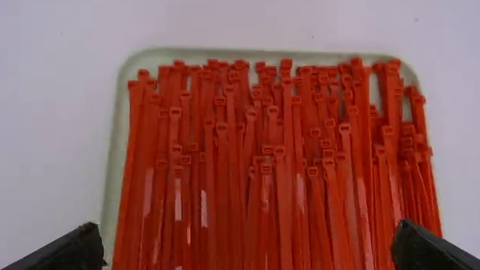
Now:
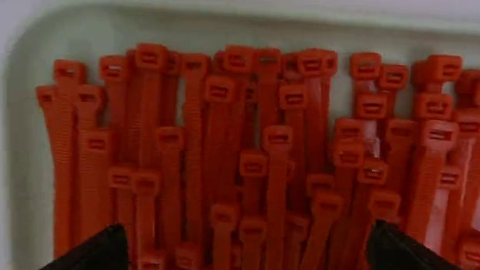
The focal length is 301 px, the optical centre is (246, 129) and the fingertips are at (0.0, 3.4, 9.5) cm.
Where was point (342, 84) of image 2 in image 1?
[254, 74]
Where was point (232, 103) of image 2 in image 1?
[210, 80]
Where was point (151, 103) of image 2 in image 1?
[177, 83]
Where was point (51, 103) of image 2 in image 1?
[134, 86]
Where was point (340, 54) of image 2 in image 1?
[252, 63]
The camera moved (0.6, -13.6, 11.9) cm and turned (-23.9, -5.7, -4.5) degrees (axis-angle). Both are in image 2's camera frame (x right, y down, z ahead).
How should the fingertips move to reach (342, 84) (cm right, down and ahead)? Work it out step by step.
Match in image 1: (254, 74)
Lens distortion: small
Without the rotation = (254, 74) rotated by (23.9, 5.7, 4.5) degrees = (300, -75)
Shift in y = -75 − 84 = -159 px
Pixels from centre = -75 − 129 = -204 px
Depth = (focal length × move down − pixels from centre × move ahead) ÷ shift = (301 × (-13.6) − (-204) × 11.9) ÷ (-159) = (-4093.6 − (-2427.6)) ÷ (-159) = -1666 ÷ (-159) = 10.5 cm
Right of the camera = (x − centre x) × depth ÷ focal length = (342 − 246) × 10.5 ÷ 301 = 3.3 cm
Down from the camera = (y − centre y) × depth ÷ focal length = (84 − 129) × 10.5 ÷ 301 = -1.6 cm
Offset = (right, down, depth) − fingertips = (3.3, -1.6, 10.5) − (0.0, 3.4, 9.5) = (3.3, -5.0, 1.0) cm
Would the fingertips close on that exact spot? no
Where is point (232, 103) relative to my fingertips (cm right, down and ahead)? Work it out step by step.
Match in image 1: (210, 80)
Lens distortion: small
Without the rotation = (210, 80) rotated by (23.9, 5.7, 4.5) degrees = (247, -69)
Shift in y = -69 − 103 = -172 px
Pixels from centre = -69 − 129 = -198 px
Depth = (focal length × move down − pixels from centre × move ahead) ÷ shift = (301 × (-13.6) − (-198) × 11.9) ÷ (-172) = (-4093.6 − (-2356.2)) ÷ (-172) = -1737.4 ÷ (-172) = 10.1 cm
Right of the camera = (x − centre x) × depth ÷ focal length = (232 − 246) × 10.1 ÷ 301 = -0.5 cm
Down from the camera = (y − centre y) × depth ÷ focal length = (103 − 129) × 10.1 ÷ 301 = -0.9 cm
Offset = (right, down, depth) − fingertips = (-0.5, -0.9, 10.1) − (0.0, 3.4, 9.5) = (-0.5, -4.3, 0.6) cm
Would the fingertips close on that exact spot? no
